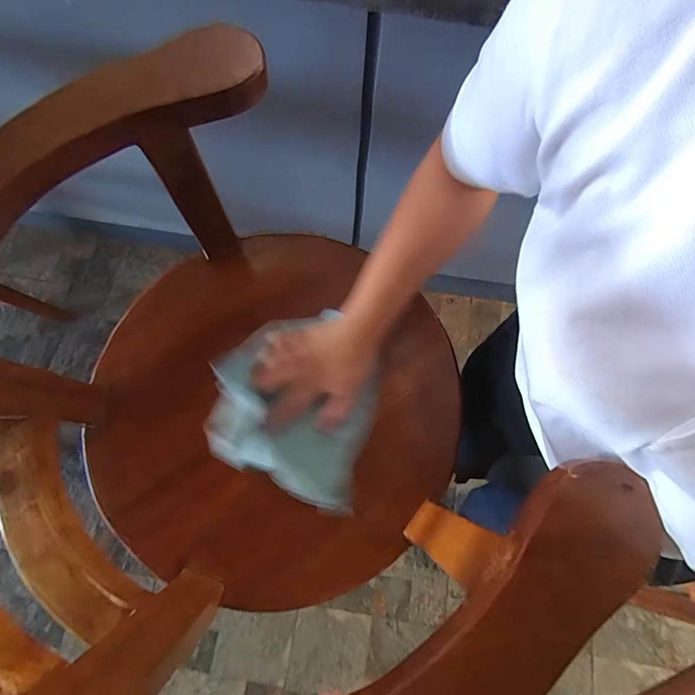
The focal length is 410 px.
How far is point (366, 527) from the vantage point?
0.427 m

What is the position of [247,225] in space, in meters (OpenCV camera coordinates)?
(-0.226, -0.277, 0.926)

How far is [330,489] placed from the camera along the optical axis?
0.435 metres

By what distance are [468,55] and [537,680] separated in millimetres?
809

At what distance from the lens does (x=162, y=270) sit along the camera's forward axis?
1.455m

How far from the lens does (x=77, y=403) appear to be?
422mm

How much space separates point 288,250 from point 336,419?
0.746 ft

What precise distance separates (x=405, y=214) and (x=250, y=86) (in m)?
0.174

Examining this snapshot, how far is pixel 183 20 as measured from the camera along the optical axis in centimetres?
50.8

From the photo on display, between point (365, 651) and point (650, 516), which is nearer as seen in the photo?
point (650, 516)

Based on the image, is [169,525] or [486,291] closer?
[169,525]

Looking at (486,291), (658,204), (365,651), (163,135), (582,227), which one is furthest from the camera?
(486,291)

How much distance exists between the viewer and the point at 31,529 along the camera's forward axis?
337mm

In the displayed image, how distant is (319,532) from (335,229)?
2.684 feet

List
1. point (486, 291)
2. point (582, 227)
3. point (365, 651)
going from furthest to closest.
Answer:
point (486, 291) > point (365, 651) > point (582, 227)

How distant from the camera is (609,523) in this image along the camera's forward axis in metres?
0.243

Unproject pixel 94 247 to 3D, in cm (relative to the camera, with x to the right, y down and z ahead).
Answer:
(-91.3, -36.0, 147.2)

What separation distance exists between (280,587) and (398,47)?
730 mm

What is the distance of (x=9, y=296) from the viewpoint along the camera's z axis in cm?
134.2

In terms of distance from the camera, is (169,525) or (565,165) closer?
(565,165)

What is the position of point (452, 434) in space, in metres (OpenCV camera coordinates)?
(0.121, 0.100, 0.469)

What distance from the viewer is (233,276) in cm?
51.1

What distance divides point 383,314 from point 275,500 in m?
0.227
